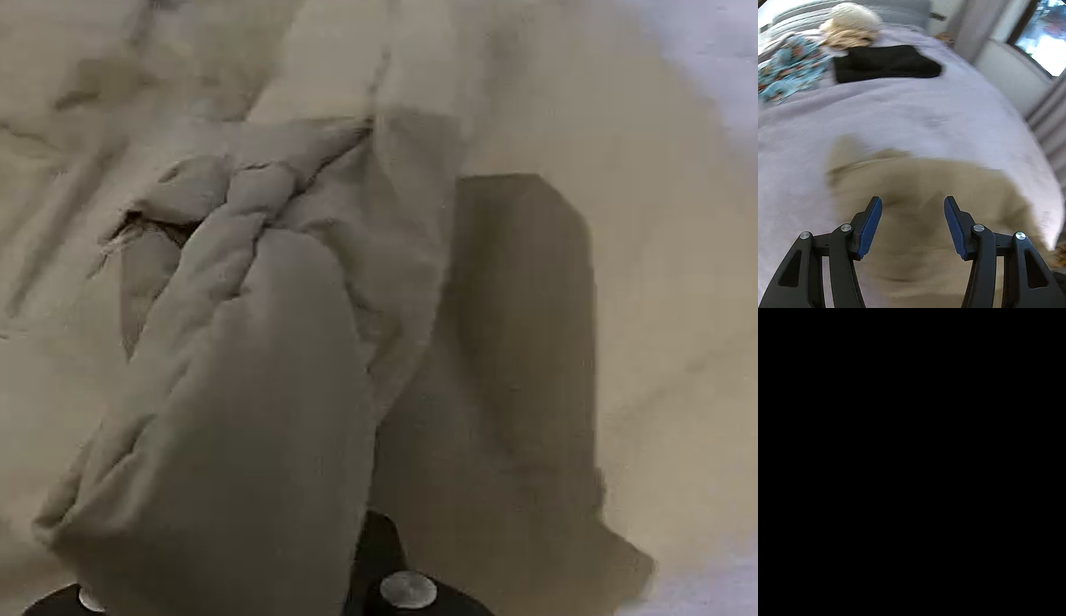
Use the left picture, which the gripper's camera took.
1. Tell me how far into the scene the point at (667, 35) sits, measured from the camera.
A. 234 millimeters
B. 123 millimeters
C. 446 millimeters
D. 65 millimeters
A. 234 millimeters
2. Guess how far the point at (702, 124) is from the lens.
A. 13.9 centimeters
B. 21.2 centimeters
B. 21.2 centimeters
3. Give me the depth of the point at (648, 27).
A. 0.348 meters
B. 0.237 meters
B. 0.237 meters
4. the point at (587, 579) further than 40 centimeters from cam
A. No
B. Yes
A. No
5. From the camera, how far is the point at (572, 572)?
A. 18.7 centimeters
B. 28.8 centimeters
A. 18.7 centimeters
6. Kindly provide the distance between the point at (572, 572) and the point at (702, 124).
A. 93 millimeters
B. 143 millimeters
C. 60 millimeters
B. 143 millimeters
